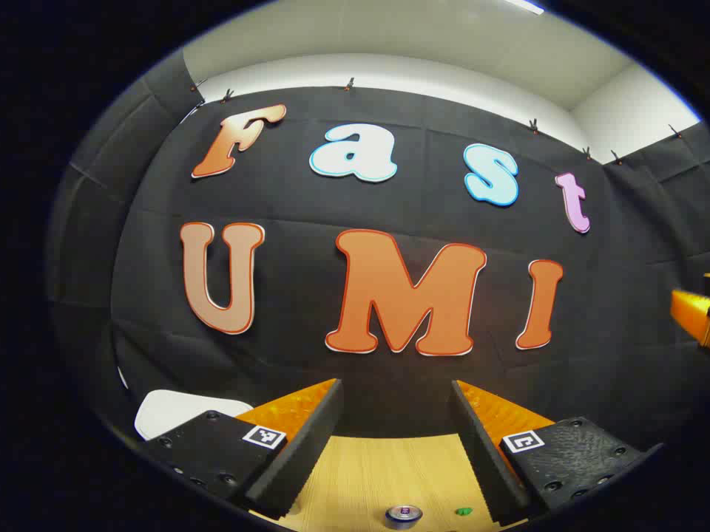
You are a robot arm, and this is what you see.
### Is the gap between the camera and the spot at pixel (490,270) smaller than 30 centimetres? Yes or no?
No

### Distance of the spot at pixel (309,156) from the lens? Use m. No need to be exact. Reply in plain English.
The spot at pixel (309,156) has a depth from the camera of 0.64 metres.

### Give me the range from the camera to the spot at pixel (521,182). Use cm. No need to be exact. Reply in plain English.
Seen from the camera, the spot at pixel (521,182) lies at a depth of 59 centimetres.

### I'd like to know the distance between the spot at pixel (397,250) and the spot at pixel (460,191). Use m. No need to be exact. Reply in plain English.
Measured point to point, the spot at pixel (397,250) and the spot at pixel (460,191) are 0.28 metres apart.

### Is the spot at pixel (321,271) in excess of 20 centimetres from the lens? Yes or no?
Yes

